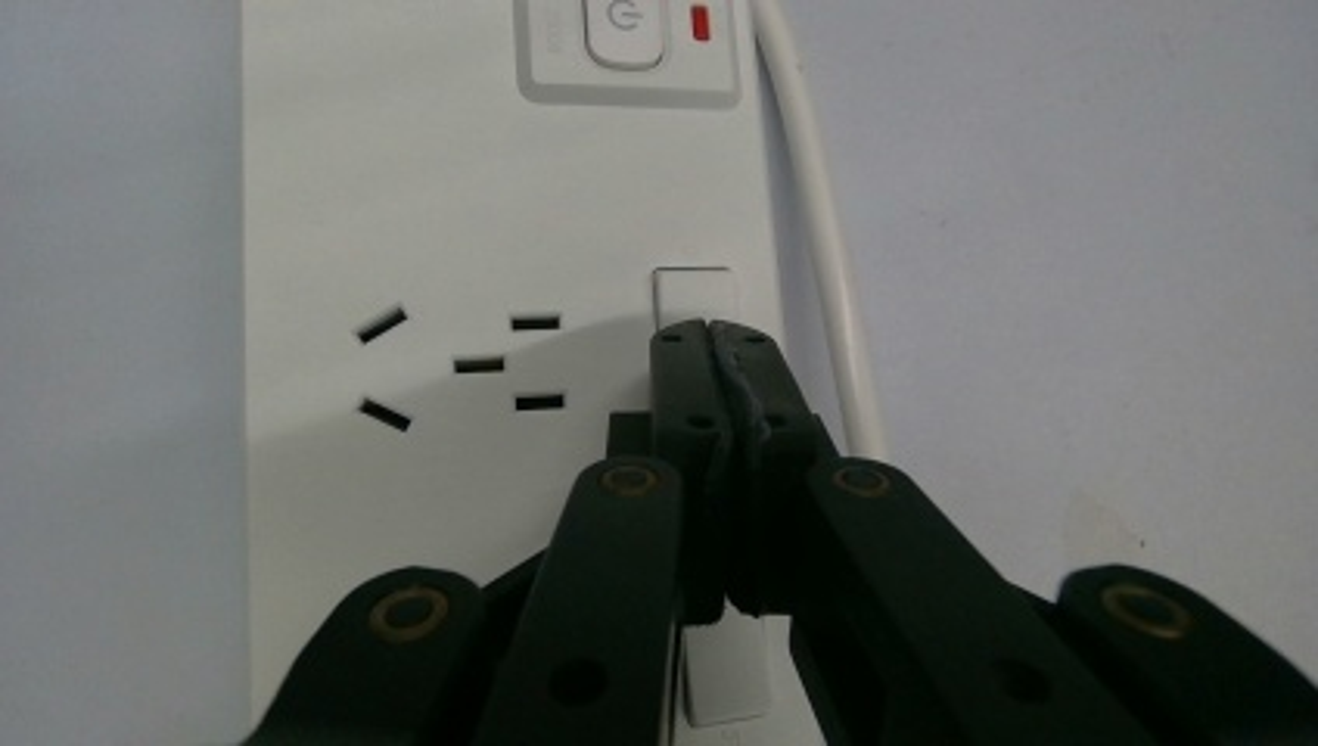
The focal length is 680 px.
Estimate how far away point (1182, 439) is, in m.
0.162
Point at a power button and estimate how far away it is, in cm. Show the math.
Position in the image: (632, 54)
Opposite edges: (585, 35), (663, 35)
Apparent span = 663 − 585 = 78 px
Physical span ≈ 1.3 cm
Distance = focal length × physical span ÷ apparent span = 680 × 1.3 ÷ 78 = 11.3 cm
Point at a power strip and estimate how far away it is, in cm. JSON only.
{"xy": [505, 178], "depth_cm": 11.0}
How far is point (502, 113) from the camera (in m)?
0.111
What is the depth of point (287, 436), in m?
0.099
